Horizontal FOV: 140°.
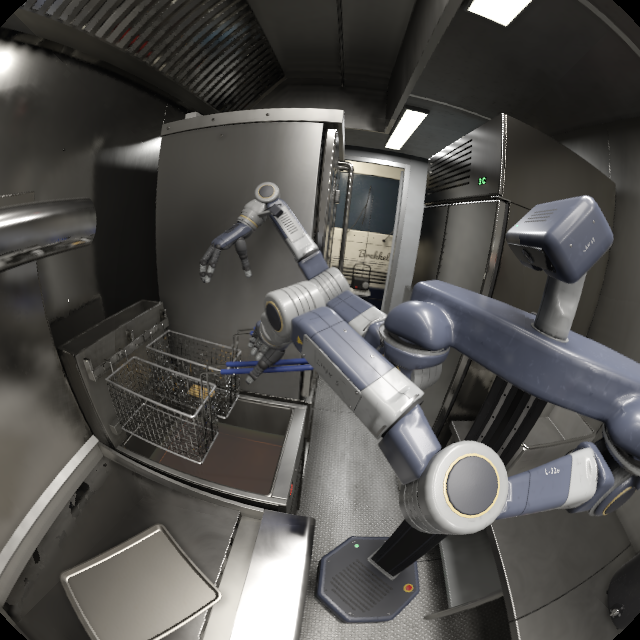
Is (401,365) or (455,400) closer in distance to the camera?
(401,365)

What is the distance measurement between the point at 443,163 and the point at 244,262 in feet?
4.932

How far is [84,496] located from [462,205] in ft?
6.499

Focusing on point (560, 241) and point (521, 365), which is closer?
point (560, 241)

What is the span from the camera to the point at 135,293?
3.229 feet

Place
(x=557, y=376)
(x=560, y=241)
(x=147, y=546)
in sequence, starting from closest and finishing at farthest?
(x=560, y=241)
(x=557, y=376)
(x=147, y=546)

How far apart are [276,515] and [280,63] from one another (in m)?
2.107

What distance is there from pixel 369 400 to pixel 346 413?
221.3 cm

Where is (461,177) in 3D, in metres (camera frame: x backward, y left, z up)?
(-1.117, -0.760, 0.765)

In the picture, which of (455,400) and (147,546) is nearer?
(147,546)

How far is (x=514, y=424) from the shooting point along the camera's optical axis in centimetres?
41.5

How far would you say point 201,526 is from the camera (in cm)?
49.6

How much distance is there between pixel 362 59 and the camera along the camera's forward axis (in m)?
0.921

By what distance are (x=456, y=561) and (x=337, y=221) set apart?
18.953 feet

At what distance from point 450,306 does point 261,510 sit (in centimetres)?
67.1

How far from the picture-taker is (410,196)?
3.053 meters

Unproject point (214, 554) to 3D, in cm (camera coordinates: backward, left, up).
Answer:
(-42.8, 26.4, -58.7)

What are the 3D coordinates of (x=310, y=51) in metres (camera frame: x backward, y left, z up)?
(-0.882, 0.052, 1.459)

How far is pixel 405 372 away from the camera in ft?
1.278

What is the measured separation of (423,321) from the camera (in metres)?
0.373

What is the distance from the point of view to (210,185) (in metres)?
0.721

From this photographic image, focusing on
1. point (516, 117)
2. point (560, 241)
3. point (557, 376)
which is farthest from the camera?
point (516, 117)

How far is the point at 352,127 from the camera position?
4.336ft
